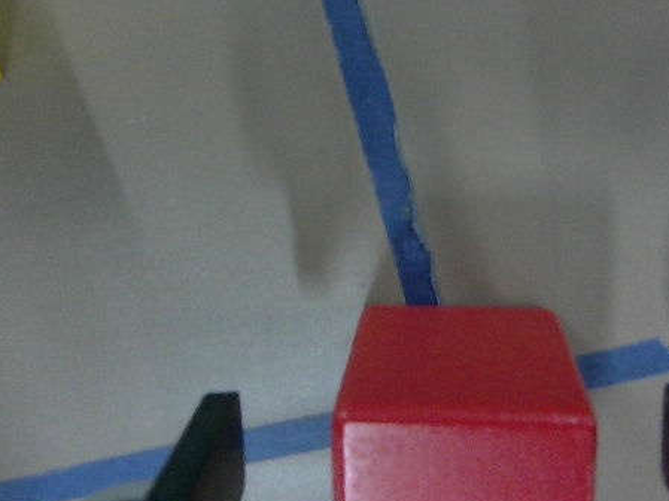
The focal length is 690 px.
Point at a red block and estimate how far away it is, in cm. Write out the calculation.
Position in the image: (464, 410)
Opposite edges: (335, 409), (590, 409)
Size in the image = 590 - 335 = 255 px
Real size ~ 4.8 cm
Distance = focal length * real size / size in the image = 690 * 4.8 / 255 = 13.0 cm
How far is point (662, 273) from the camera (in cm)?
16.9
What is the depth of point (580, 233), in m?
0.17
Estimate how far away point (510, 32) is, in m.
0.16
